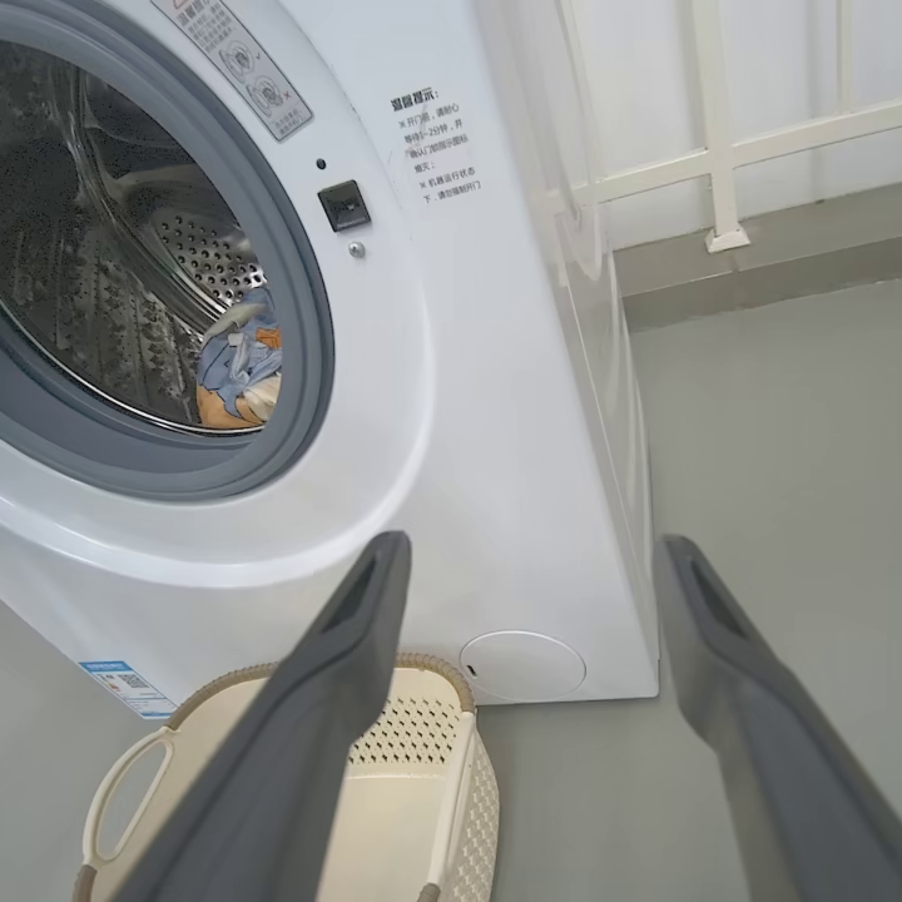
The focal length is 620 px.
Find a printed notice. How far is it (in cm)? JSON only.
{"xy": [439, 154], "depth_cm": 27.3}
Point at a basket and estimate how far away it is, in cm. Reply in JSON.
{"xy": [410, 853], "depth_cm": 47.4}
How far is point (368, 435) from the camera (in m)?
0.394
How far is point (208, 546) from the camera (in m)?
0.479
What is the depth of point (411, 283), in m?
0.325
